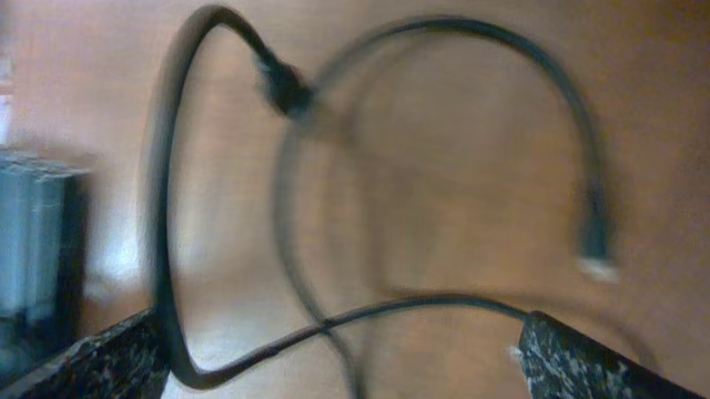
range to the point at (455,130) (centimeters) = 19.3
the point at (321,360) ↔ the point at (455,130) distance (centimeters) = 16.5
the point at (558,315) range from camera (centimeters) = 20.7
the point at (549,280) / the point at (462,335) distance (centimeters) = 6.0
